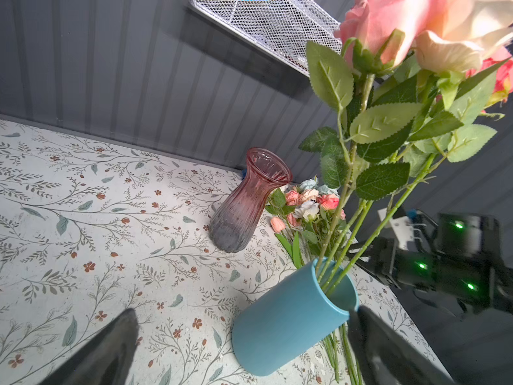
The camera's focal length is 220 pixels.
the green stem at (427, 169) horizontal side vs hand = right
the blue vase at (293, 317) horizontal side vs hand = right
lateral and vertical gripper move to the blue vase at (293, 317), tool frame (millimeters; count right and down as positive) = 63, 163
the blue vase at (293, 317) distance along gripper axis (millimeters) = 119
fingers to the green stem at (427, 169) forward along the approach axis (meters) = 0.131
